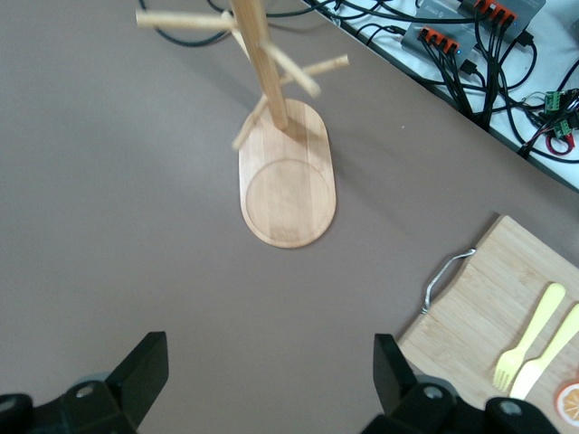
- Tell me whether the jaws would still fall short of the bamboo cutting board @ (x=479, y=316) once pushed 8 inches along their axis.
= yep
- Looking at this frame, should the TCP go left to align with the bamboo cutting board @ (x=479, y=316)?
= nope
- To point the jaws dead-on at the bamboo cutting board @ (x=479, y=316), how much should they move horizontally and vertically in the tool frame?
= right by 10.4 inches, down by 3.7 inches
